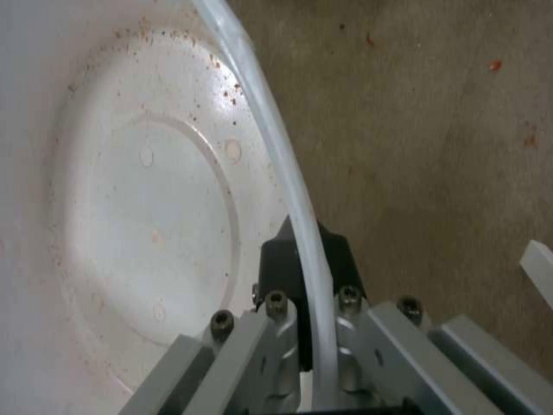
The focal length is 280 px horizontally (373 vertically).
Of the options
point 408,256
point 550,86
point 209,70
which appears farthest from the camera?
point 408,256

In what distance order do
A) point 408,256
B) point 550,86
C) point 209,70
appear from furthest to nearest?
point 408,256 → point 550,86 → point 209,70

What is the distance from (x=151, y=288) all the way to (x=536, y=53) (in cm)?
76.1

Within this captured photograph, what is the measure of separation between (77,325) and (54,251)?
43 mm

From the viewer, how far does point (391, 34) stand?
62.8 centimetres

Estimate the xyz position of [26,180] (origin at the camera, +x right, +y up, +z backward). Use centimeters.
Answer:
(-16.3, 1.6, -18.3)

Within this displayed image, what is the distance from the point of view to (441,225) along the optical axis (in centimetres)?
69.0

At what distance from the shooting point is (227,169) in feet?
0.565

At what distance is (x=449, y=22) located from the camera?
58.9 centimetres

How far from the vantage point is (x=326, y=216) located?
77.9 cm

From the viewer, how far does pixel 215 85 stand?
0.165 m

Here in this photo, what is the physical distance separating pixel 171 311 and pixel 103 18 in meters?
0.145

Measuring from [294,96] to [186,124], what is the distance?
23.35 inches

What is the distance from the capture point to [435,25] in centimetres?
59.8

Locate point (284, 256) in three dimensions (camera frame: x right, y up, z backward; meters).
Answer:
(0.004, -0.014, -0.116)

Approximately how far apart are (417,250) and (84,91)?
74.3cm

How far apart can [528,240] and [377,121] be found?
39.6 cm

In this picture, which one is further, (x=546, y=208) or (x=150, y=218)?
(x=546, y=208)

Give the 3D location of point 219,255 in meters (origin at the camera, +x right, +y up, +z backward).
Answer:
(-0.036, -0.021, -0.182)

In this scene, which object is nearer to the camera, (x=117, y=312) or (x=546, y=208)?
(x=117, y=312)

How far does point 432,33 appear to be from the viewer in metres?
0.602

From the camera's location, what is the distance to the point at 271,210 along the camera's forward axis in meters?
0.167
